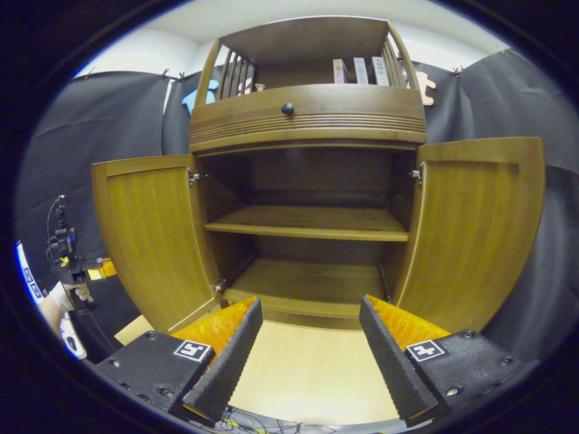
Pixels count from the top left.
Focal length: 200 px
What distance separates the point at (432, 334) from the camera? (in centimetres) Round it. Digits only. 7
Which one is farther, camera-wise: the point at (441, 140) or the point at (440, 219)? point at (441, 140)
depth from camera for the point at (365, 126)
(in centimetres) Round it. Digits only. 35
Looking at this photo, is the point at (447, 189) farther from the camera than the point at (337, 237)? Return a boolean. false
